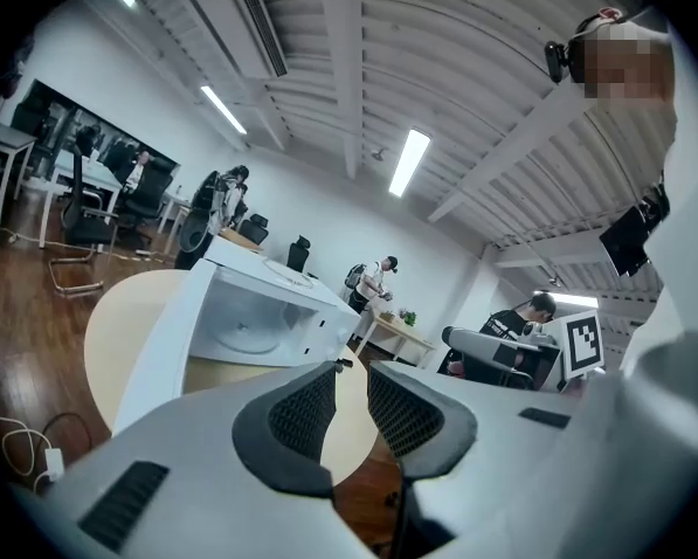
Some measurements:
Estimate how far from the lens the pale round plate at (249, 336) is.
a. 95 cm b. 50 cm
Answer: b. 50 cm
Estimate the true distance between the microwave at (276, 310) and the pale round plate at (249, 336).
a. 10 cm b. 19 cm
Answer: b. 19 cm
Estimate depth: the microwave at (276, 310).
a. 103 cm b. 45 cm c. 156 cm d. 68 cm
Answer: d. 68 cm
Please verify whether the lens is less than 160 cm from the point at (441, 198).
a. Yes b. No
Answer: b. No
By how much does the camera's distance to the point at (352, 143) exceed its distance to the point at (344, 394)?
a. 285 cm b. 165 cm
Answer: b. 165 cm
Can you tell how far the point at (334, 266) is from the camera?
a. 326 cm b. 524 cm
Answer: a. 326 cm
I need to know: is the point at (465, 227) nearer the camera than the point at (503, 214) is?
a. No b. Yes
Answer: a. No
